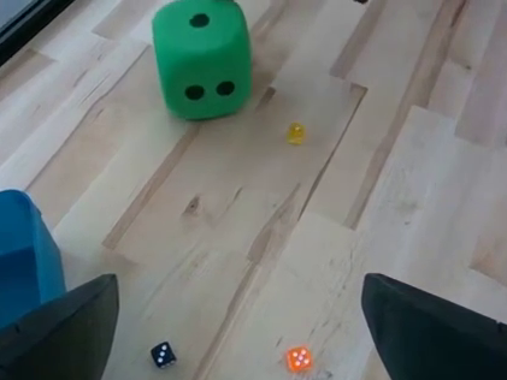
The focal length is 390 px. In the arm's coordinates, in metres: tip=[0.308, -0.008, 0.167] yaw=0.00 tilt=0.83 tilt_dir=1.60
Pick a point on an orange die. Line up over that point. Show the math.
Orange die: pixel (299, 355)
Where the gripper would land: (232, 367)
Error right in the image ≈ 0.046 m
Error up in the image ≈ 0.007 m
Image right, in the arm's axes = (cos(yaw), sin(yaw)) = (cos(0.00), sin(0.00)) = (1.000, 0.000)
Image up, in the arm's axes = (-sin(yaw), cos(yaw)) = (0.000, 1.000)
Move = error right * image right + error up * image up = 0.046 * (1.000, 0.000) + 0.007 * (0.000, 1.000) = (0.046, 0.007) m
Goal = tip + move = (0.308, -0.008) + (0.046, 0.007) = (0.354, -0.001) m
Length of the move = sqrt(0.046^2 + 0.007^2) = 0.047 m
Lined up to begin with (within 0.02 m)? 0.047 >= 0.02, so no
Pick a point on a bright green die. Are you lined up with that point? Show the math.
Bright green die: pixel (200, 25)
Where the gripper would land: (232, 367)
Error right in the image ≈ -0.021 m
Error up in the image ≈ 0.261 m
Image right, in the arm's axes = (cos(yaw), sin(yaw)) = (cos(0.00), sin(0.00)) = (1.000, 0.000)
Image up, in the arm's axes = (-sin(yaw), cos(yaw)) = (0.000, 1.000)
Move = error right * image right + error up * image up = -0.021 * (1.000, 0.000) + 0.261 * (0.000, 1.000) = (-0.021, 0.261) m
Goal = tip + move = (0.308, -0.008) + (-0.021, 0.261) = (0.287, 0.253) m
Length of the move = sqrt((-0.021)^2 + 0.261^2) = 0.262 m
Lined up (within 0.02 m)? 0.262 >= 0.02, so no
